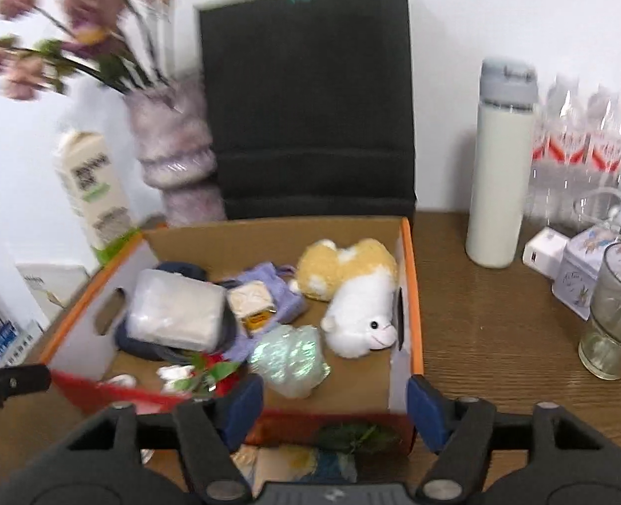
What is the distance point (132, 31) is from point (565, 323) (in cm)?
59.1

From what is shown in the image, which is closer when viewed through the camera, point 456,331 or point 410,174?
point 456,331

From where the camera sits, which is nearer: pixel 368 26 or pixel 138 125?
pixel 368 26

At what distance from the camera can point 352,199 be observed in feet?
1.461

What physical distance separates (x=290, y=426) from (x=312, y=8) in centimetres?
39.4

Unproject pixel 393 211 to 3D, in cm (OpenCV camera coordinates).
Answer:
(9.9, -5.1, 43.4)

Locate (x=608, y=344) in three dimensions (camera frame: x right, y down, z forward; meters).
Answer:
(0.254, 0.071, 0.232)

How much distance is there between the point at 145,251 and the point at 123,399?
23.6cm

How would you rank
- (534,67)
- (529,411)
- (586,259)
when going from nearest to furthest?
(529,411)
(586,259)
(534,67)

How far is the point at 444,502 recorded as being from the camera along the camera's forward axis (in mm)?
47

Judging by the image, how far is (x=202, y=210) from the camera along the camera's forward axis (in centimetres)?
53.0

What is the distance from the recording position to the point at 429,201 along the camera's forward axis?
1.758ft

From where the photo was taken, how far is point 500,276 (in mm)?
386

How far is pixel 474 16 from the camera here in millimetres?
368

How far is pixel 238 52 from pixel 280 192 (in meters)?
0.187

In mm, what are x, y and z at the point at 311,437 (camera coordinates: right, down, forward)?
(-1, 122, 222)

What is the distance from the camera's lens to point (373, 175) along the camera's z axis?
0.420 metres

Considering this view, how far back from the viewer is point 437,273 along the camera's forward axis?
1.328ft

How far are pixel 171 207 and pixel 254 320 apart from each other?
27.5cm

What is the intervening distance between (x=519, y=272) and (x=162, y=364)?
1.344ft

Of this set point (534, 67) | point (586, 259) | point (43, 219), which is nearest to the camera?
point (586, 259)

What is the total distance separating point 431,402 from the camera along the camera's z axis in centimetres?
9.6
